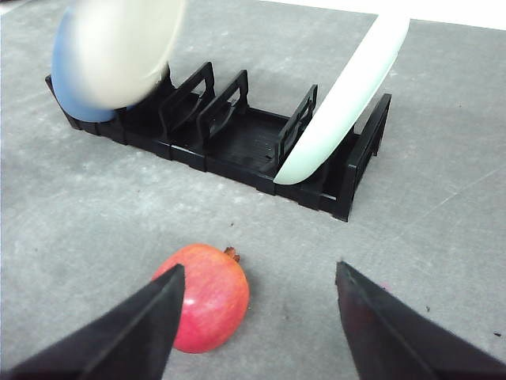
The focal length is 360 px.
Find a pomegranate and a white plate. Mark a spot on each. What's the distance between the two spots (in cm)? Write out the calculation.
Pomegranate: at (209, 297), depth ≈ 25.2 cm
White plate: at (122, 47), depth ≈ 38.2 cm
Difference in the image plane ≈ 25.1 cm
Depth difference = 38.2 - 25.2 = 13.0 cm
Total distance = √(difference in the image plane² + depth difference²) = √(25.1² + 13.0²) = 28.3 cm
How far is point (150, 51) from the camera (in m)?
0.41
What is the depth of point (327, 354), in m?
0.28
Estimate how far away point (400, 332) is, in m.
0.08
